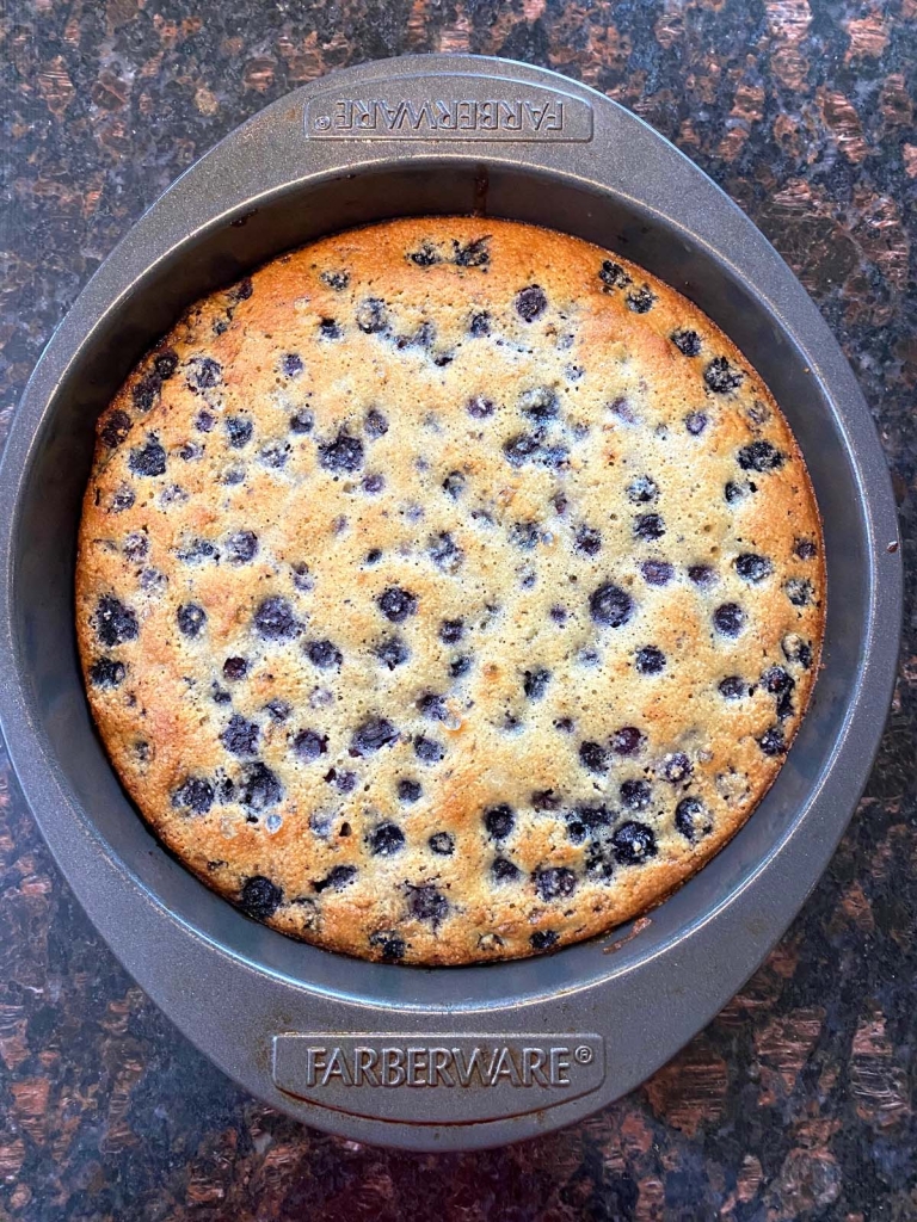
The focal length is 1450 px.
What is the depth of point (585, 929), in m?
0.43
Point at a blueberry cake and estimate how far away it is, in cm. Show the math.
Pixel: (449, 591)
Edge pixels: (82, 621), (822, 560)
Apparent span = √((822 - 82)² + (621 - 560)²) = 743 px
Physical span ≈ 21.9 cm
Depth = focal length · physical span / apparent span = 1450 · 21.9 / 743 = 42.7 cm
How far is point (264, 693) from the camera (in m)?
0.43
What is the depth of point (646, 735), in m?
0.43
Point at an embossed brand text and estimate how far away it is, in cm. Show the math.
Pixel: (439, 1066)
Edge pixels: (305, 1066), (591, 1059)
Apparent span = √((591 - 305)² + (1066 - 1059)²) = 286 px
Physical span ≈ 8.0 cm
Depth = focal length · physical span / apparent span = 1450 · 8.0 / 286 = 40.6 cm
